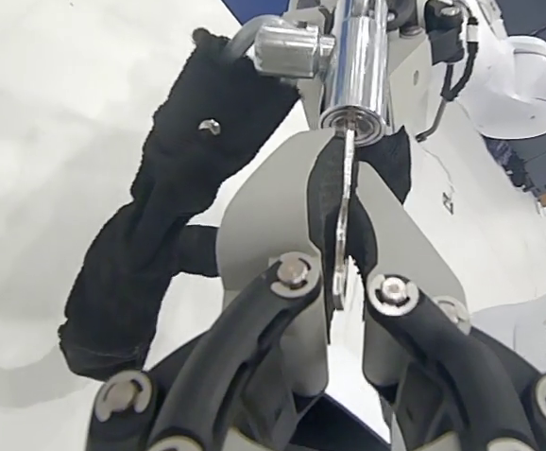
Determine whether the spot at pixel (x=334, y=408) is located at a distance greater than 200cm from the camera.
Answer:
No
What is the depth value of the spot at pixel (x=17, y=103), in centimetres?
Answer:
34.8cm
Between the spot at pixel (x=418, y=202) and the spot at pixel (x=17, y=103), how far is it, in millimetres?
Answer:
2307mm
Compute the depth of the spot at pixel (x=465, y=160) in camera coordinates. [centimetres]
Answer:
323.5cm
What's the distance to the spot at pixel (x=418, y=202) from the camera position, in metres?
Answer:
2.433m
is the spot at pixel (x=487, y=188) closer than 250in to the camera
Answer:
Yes
